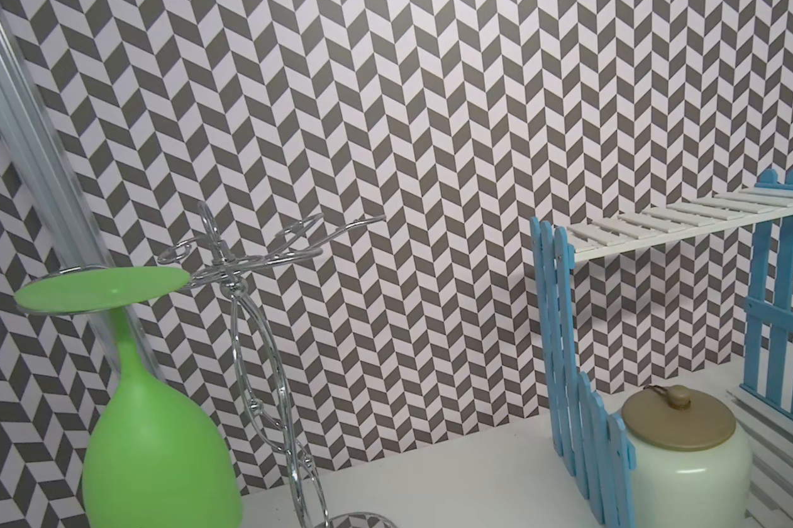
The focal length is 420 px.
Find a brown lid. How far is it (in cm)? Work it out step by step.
Location: (675, 417)
Endpoints: (671, 449), (686, 387)
Size in pixels = √((686 - 671)² + (449 - 387)²) = 64 px
Real size ≈ 5.9 cm
Depth = focal length · real size / size in pixels = 420 · 5.9 / 64 = 38.7 cm
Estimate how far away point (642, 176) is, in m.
0.59
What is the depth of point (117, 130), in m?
0.47
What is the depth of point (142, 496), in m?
0.26
